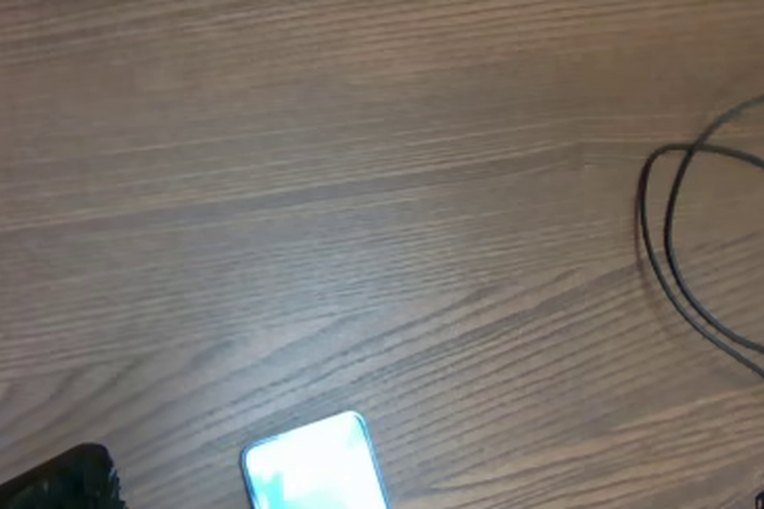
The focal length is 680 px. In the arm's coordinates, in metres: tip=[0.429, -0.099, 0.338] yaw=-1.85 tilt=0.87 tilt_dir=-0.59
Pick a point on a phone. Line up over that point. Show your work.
Phone: at (309, 468)
Where the gripper would land: (249, 490)
Gap right in the picture ≈ 0.034 m
Gap up in the picture ≈ 0.014 m
Picture right, in the arm's axes = (cos(yaw), sin(yaw)) = (cos(-1.85), sin(-1.85)) = (-0.276, -0.961)
Picture up, in the arm's axes = (-sin(yaw), cos(yaw)) = (0.961, -0.276)
Move = gap right × picture right + gap up × picture up = 0.034 × (-0.276, -0.961) + 0.014 × (0.961, -0.276) = (0.004, -0.037) m
Goal = tip + move = (0.429, -0.099) + (0.004, -0.037) = (0.433, -0.136) m
Distance to move = √(0.004² + (-0.037)²) = 0.037 m
Already lined up (within 0.02 m)? 0.037 ≥ 0.02, so no
